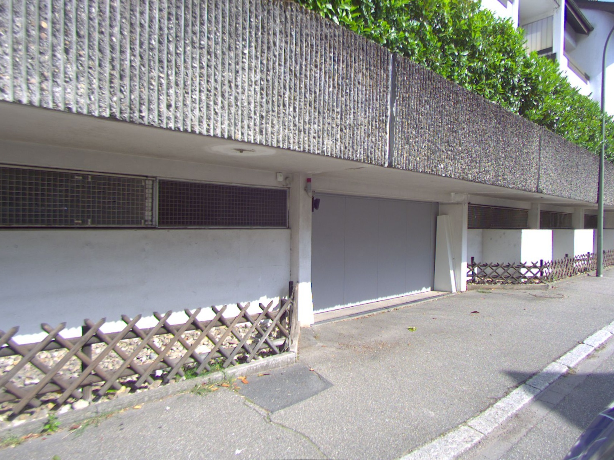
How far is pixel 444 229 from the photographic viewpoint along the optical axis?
9126mm

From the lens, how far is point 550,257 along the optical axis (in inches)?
419

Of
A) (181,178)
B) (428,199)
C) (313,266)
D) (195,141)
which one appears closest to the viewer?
(195,141)

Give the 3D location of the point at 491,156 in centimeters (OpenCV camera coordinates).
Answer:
(305, -117, 630)

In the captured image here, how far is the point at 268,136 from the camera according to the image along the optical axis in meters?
3.34

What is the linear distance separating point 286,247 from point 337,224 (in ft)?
5.14

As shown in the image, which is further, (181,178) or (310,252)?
(310,252)

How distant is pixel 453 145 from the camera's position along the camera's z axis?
17.9ft

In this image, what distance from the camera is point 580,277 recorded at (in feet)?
34.1

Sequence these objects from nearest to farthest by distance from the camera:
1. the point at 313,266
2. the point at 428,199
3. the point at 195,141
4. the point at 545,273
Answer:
the point at 195,141 < the point at 313,266 < the point at 428,199 < the point at 545,273

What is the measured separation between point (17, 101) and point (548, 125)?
31.3 ft

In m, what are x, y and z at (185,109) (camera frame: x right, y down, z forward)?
(-0.92, -0.88, 2.87)

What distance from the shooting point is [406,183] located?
7.11 m

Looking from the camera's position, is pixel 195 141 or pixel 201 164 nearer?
pixel 195 141

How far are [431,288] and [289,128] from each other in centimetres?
686

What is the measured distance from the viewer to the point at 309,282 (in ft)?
21.6

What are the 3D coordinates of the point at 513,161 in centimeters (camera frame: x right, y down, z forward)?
(375, -119, 690)

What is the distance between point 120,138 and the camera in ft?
11.0

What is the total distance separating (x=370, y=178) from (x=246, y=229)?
234 centimetres

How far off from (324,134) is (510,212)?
9592 millimetres

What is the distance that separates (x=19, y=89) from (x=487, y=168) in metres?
6.10

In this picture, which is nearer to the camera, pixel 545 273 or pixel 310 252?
pixel 310 252

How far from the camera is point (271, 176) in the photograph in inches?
219
